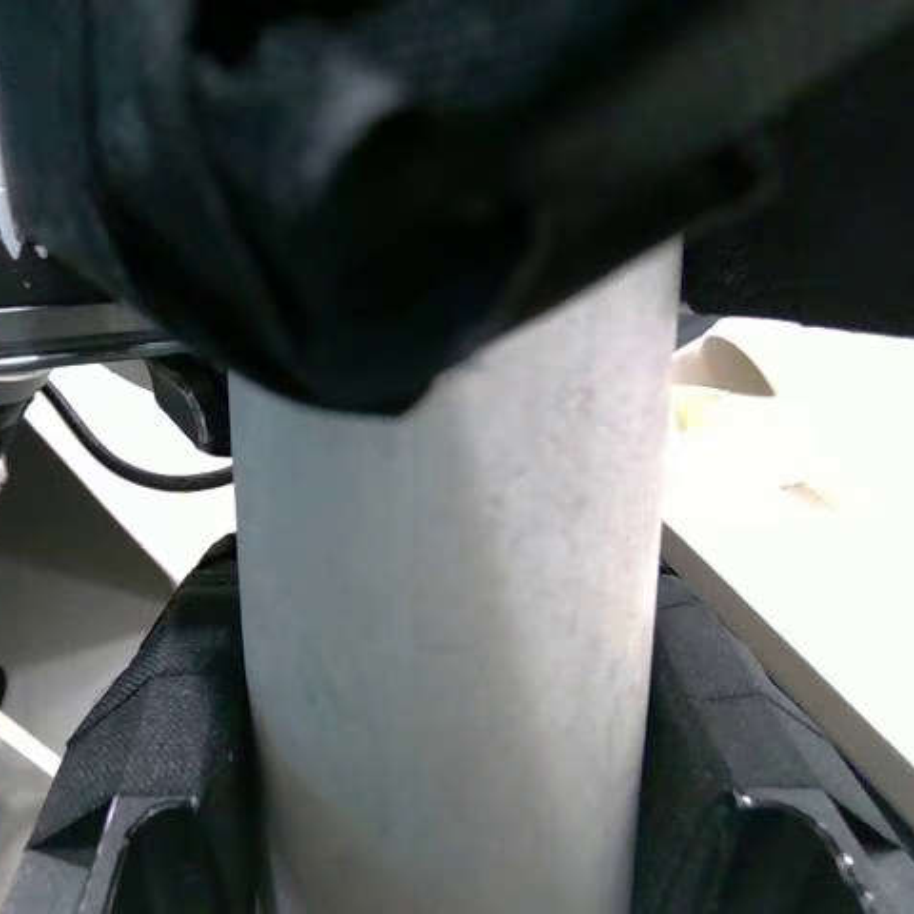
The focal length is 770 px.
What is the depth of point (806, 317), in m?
0.062
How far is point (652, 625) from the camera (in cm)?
6.4
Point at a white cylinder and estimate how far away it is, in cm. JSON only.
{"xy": [452, 556], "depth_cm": 5.5}
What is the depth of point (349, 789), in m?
0.062
